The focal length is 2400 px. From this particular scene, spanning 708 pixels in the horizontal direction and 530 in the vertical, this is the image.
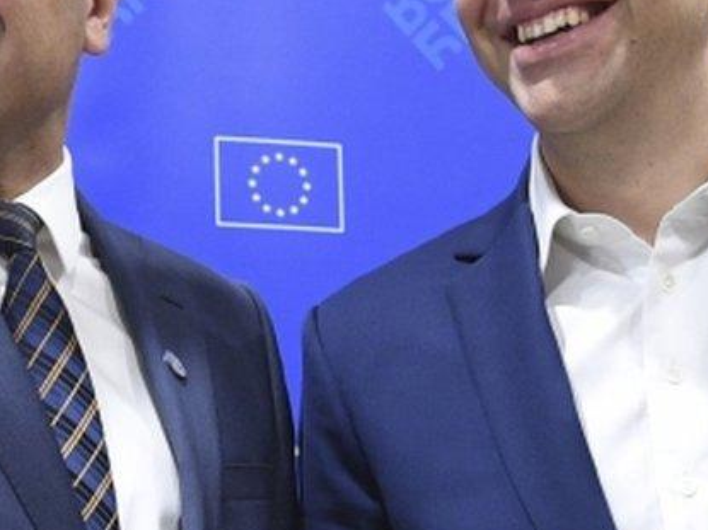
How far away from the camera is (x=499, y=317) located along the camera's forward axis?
281 centimetres

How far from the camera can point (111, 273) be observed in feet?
9.79

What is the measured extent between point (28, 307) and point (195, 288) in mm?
352

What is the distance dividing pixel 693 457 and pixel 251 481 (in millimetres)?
537

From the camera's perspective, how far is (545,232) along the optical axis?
289cm

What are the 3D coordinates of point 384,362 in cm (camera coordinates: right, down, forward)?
(4, 12, 286)

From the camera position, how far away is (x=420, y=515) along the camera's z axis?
8.93 feet

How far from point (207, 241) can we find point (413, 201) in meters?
0.35

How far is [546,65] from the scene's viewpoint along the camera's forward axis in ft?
9.40

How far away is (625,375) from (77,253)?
0.71 m

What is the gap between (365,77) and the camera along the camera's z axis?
12.7 ft

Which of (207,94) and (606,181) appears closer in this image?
(606,181)

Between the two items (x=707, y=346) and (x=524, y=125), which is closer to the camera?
(x=707, y=346)

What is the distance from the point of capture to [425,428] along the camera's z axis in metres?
2.77

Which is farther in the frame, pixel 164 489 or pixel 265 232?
pixel 265 232

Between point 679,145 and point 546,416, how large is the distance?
0.41 meters

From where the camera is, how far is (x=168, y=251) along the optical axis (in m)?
3.15

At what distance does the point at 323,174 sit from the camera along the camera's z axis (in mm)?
3810

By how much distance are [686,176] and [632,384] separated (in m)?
0.30

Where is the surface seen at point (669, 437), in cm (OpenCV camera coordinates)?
(35, 19, 267)

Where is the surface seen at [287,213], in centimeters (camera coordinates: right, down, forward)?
(-10, -8, 377)
